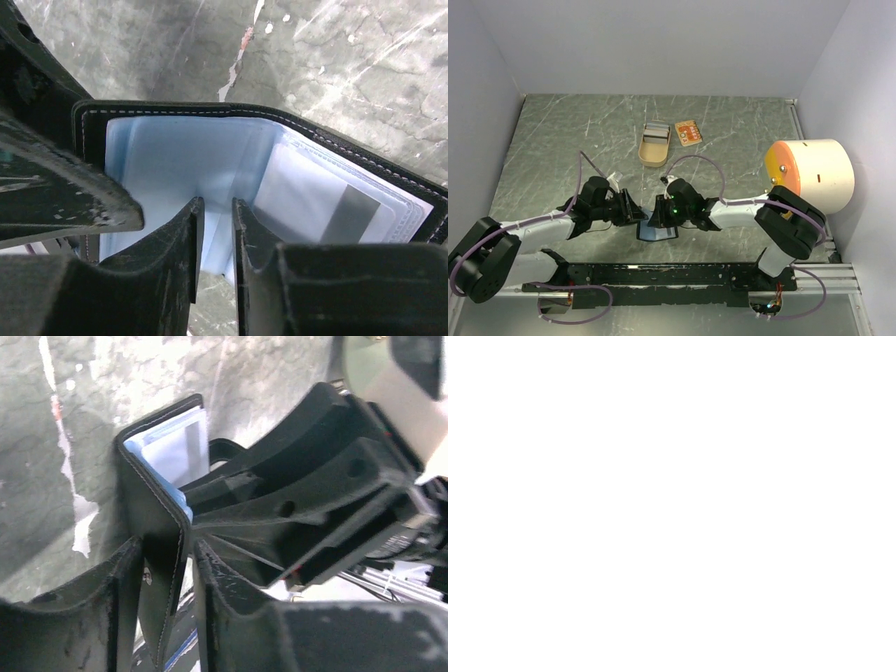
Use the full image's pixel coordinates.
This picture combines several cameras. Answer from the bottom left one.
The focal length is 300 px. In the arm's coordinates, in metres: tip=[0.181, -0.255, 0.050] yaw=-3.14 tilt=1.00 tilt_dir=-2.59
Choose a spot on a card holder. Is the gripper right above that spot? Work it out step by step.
Card holder: at (153, 500)
Where the gripper would land: (161, 538)
Offset right in the image ≈ 0.000 m
Offset up in the image ≈ 0.019 m
Image right, in the arm's axes = (cos(yaw), sin(yaw)) = (cos(-3.14), sin(-3.14)) = (-1.000, -0.002)
Image up, in the arm's axes = (-sin(yaw), cos(yaw)) = (0.002, -1.000)
Move = offset right × image right + offset up × image up = 0.000 × (-1.000, -0.002) + 0.019 × (0.002, -1.000) = (0.000, -0.019) m
New position = tip + move = (0.181, -0.255) + (0.000, -0.019) = (0.181, -0.274) m
Distance to move = √(0.000² + (-0.019)²) = 0.019 m
Lined up (within 0.02 m)? 0.019 < 0.02, so yes
